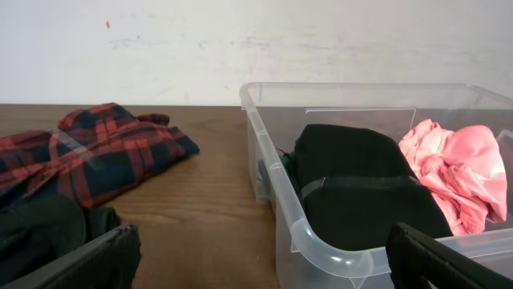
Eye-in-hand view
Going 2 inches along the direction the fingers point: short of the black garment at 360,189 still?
yes

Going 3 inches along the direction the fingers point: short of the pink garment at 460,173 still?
yes

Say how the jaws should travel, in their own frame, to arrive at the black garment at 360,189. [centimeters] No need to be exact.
10 right, 8 down and 14 forward

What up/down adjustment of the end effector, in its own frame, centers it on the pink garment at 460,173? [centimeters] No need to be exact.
9 down

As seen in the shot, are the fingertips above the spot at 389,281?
yes

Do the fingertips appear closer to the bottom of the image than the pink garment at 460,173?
yes

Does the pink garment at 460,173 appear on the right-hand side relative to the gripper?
yes

